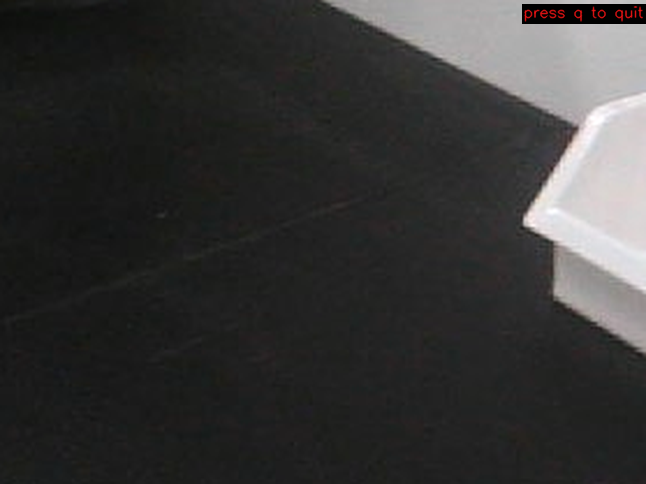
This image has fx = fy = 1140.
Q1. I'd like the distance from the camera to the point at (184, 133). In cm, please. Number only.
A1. 88.7

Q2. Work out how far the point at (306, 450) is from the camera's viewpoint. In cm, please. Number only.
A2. 57.2

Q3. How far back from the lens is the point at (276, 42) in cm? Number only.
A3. 107.4

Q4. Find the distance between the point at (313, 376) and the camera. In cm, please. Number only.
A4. 62.4

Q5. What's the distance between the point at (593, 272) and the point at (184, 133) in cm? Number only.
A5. 37.9

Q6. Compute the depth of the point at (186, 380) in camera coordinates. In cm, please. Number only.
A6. 61.8

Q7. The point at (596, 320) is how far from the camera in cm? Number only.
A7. 63.6

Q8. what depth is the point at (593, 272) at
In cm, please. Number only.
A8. 62.3

